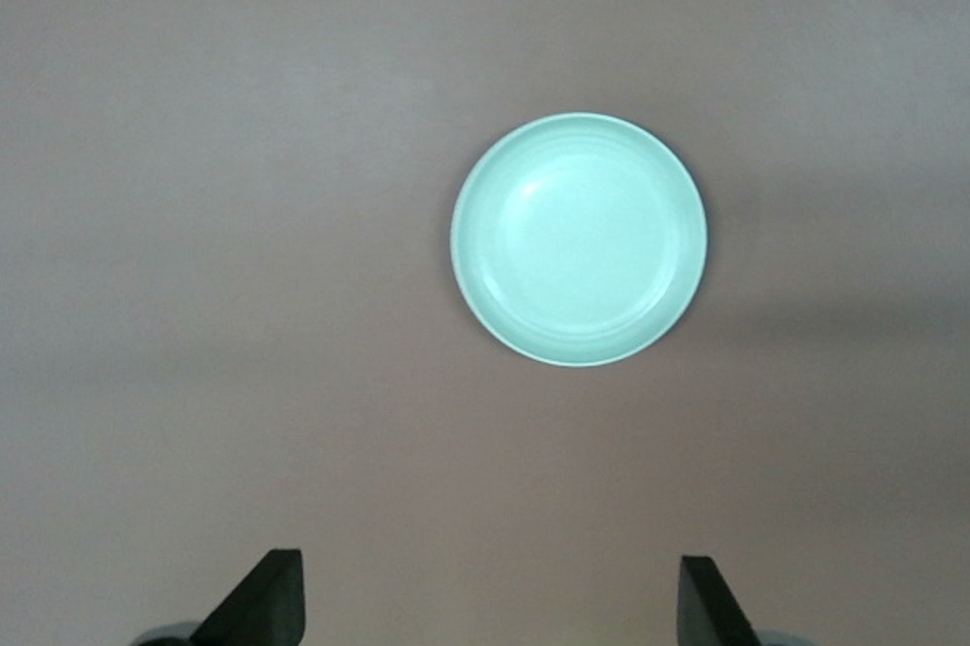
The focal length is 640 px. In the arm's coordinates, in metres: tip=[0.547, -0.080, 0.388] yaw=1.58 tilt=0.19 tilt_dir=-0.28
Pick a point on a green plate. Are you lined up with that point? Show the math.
Green plate: at (580, 228)
Spot straight below the gripper: (543, 297)
Offset right in the picture ≈ 0.032 m
Offset up in the picture ≈ 0.058 m
Picture right, in the arm's axes = (cos(yaw), sin(yaw)) = (cos(1.58), sin(1.58)) = (-0.009, 1.000)
Picture up, in the arm's axes = (-sin(yaw), cos(yaw)) = (-1.000, -0.009)
Move = offset right · picture right + offset up · picture up = 0.032 · (-0.009, 1.000) + 0.058 · (-1.000, -0.009) = (-0.058, 0.031) m
Target = tip + move = (0.547, -0.080) + (-0.058, 0.031) = (0.489, -0.049) m
Length of the move = √((-0.058)² + 0.031²) = 0.066 m
Lined up (within 0.02 m)? 0.066 ≥ 0.02, so no
